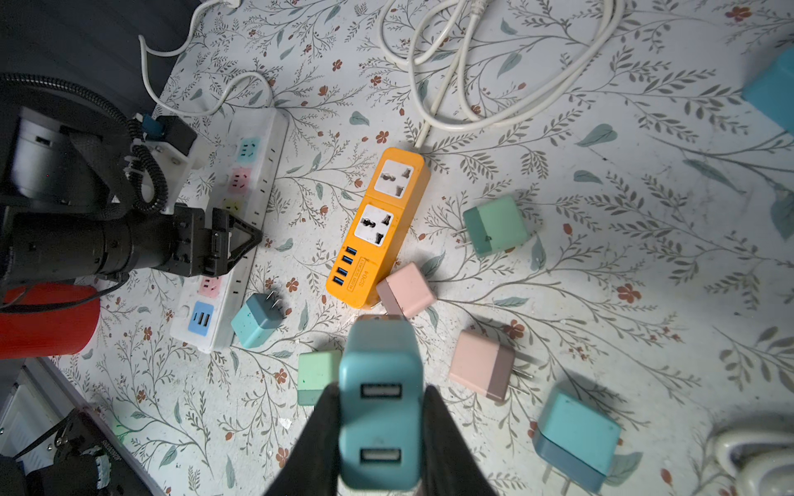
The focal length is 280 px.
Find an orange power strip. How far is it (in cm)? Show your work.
Location: (398, 184)
Edge pixels: (347, 303), (410, 152)
Apparent span = √((410 − 347)² + (303 − 152)²) = 164 px
True span ≈ 15.7 cm
Distance = focal length × true span ÷ apparent span = 280 × 15.7 ÷ 164 = 26.8 cm
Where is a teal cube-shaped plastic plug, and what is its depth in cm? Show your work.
Location: (494, 221)
Edge pixels: (469, 236), (522, 217)
Apparent span = √((522 − 469)² + (236 − 217)²) = 56 px
True span ≈ 4.7 cm
Distance = focal length × true span ÷ apparent span = 280 × 4.7 ÷ 56 = 23.5 cm
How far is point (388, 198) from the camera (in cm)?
28.6
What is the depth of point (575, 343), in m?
0.229
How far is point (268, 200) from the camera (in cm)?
38.5
